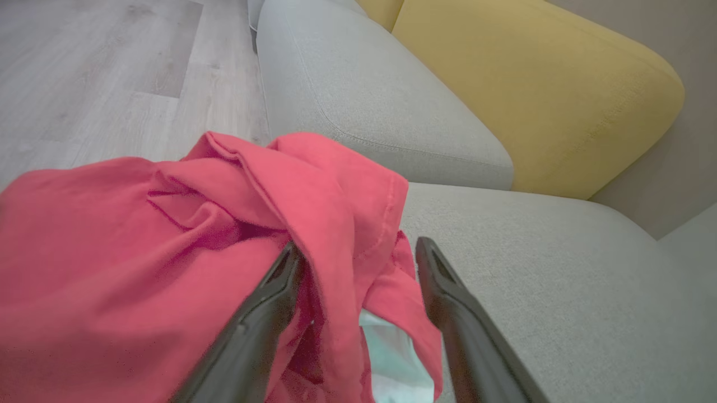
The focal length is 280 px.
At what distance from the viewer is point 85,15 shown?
1.153m

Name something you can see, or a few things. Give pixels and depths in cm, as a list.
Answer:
- seat (560, 268): 39.8 cm

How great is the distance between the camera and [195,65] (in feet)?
3.870

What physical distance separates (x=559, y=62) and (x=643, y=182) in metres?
0.421

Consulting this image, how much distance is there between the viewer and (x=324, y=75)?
63.9 cm

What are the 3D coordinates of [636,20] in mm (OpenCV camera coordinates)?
(803, -523, 767)

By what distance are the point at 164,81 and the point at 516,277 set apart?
1.245m

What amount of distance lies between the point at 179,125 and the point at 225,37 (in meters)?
0.919

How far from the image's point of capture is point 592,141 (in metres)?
0.638

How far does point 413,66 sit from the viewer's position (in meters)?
0.940

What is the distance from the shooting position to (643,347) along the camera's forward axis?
342 millimetres

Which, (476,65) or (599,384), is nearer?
(599,384)

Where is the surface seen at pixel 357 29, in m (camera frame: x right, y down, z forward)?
(-0.003, -0.639, 1.032)

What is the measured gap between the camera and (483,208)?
0.448m

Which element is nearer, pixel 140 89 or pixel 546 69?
pixel 546 69

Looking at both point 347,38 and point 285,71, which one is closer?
point 285,71

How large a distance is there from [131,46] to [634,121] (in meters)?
1.676

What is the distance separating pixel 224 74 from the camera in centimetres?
121.6
